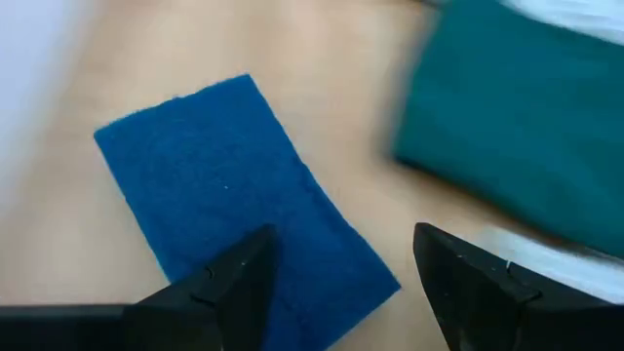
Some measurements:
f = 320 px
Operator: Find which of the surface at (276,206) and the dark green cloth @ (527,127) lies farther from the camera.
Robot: I think the dark green cloth @ (527,127).
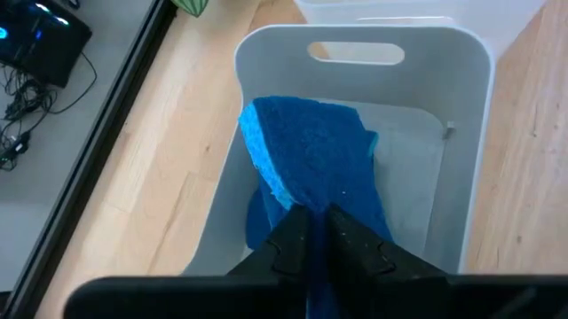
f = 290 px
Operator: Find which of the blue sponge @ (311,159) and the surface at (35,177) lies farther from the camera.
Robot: I think the surface at (35,177).
